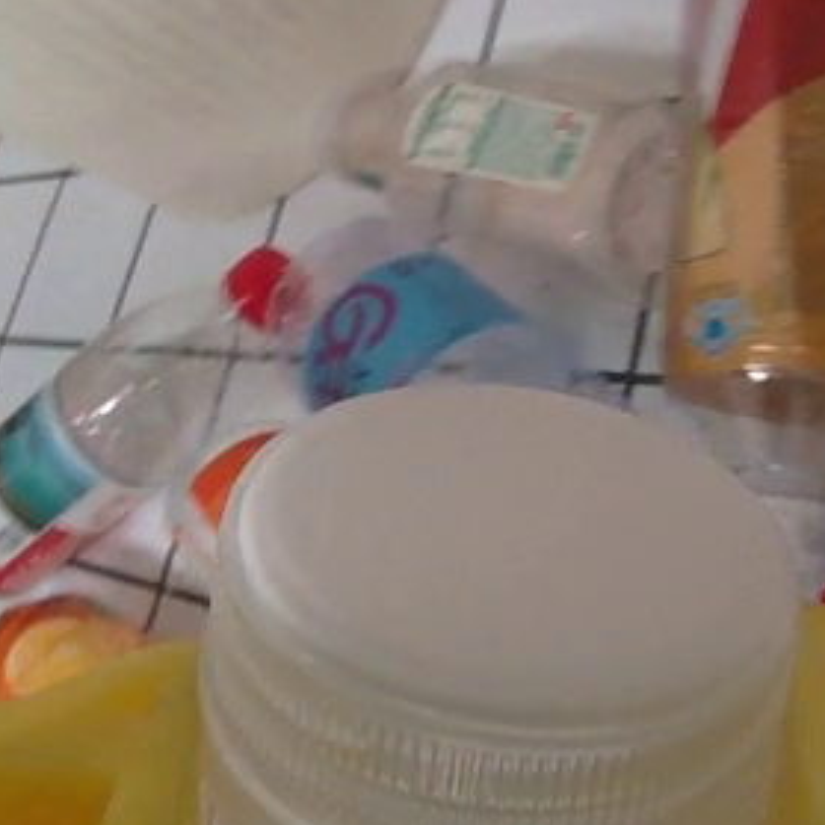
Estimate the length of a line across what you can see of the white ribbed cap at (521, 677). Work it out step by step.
True size ≈ 3.5 cm
Edge pixels: (206, 654), (781, 697)
Size in the image = √((781 - 206)² + (697 - 654)²) = 577 px
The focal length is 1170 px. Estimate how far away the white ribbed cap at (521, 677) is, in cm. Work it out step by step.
Distance from the camera = focal length × true size / size in the image = 1170 × 3.5 / 577 = 7.1 cm
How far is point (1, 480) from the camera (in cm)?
46.2
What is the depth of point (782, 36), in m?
0.296
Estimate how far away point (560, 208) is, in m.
0.346
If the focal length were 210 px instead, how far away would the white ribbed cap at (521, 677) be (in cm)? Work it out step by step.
Distance from the camera = focal length × true size / size in the image = 210 × 3.5 / 577 = 1.3 cm
